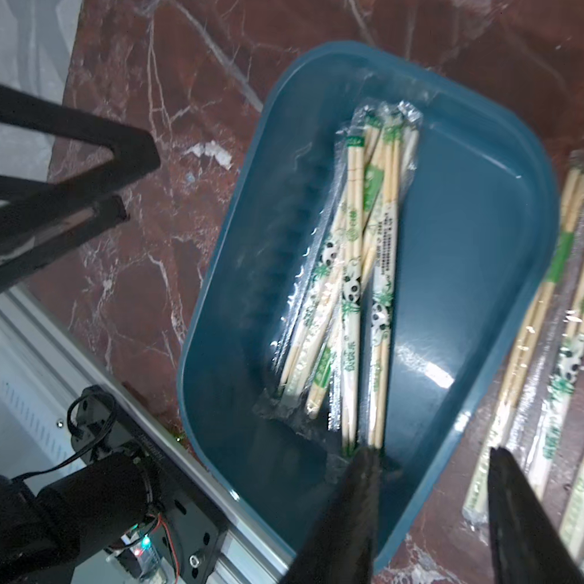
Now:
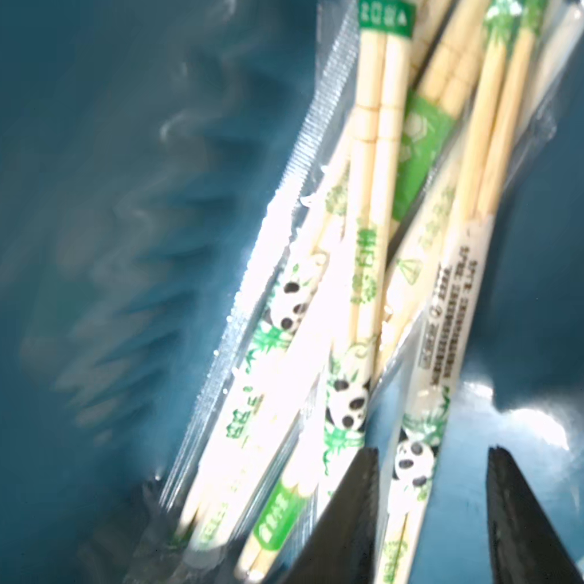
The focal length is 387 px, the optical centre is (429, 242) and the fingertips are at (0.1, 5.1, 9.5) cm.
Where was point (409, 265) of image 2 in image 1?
[369, 225]
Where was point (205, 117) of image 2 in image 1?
[302, 180]
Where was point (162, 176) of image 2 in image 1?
[289, 198]
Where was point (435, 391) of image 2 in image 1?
[383, 277]
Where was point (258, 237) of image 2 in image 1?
[317, 227]
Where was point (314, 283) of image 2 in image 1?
[338, 242]
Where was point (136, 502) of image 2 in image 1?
[258, 376]
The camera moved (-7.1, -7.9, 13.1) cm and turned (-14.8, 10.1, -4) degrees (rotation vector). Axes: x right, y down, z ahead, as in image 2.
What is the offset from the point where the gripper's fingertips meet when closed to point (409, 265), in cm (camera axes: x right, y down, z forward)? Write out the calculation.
Same point in image 1: (369, 225)
Lens distortion: small
With the camera's turn undone = (369, 225) rotated by (14.8, -10.1, 4) degrees = (296, 111)
Shift in y = 111 − 265 = -154 px
Pixels from centre = 111 − 242 = -131 px
Depth = (focal length × move down − pixels from centre × move ahead) ÷ shift = (387 × (-7.9) − (-131) × 13.1) ÷ (-154) = (-3057.3 − (-1716.1)) ÷ (-154) = -1341.2 ÷ (-154) = 8.7 cm
Right of the camera = (x − centre x) × depth ÷ focal length = (409 − 429) × 8.7 ÷ 387 = -0.4 cm
Down from the camera = (y − centre y) × depth ÷ focal length = (265 − 242) × 8.7 ÷ 387 = 0.5 cm
From the fingertips = (right, down, depth) − fingertips = (-0.4, 0.5, 8.7) − (0.1, 5.1, 9.5) = (-0.5, -4.6, -0.8) cm
Between the fingers? no
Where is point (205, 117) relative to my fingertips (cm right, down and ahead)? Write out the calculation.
Same point in image 1: (302, 180)
Lens distortion: small, but non-square pixels can throw off triangulation
Estimated depth ≈ 7.7 cm
Right of the camera ≈ -4.5 cm
Down from the camera ≈ -2.3 cm
From the fingertips = (right, down, depth) − fingertips = (-4.5, -2.3, 7.7) − (0.1, 5.1, 9.5) = (-4.6, -7.4, -1.8) cm
Between the fingers? no
